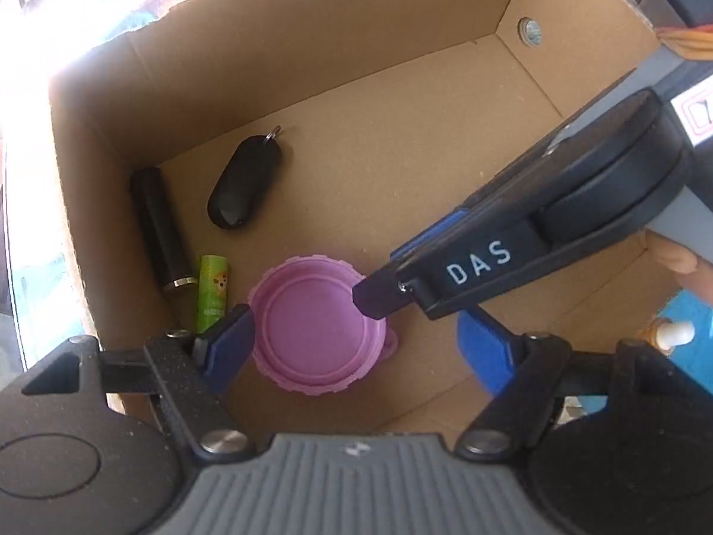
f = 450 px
| true width of the black key fob at (244, 180) (cm) | 3 |
| viewer distance to the black key fob at (244, 180) (cm) | 26 |
| the green glue stick z distance from camera (cm) | 24 |
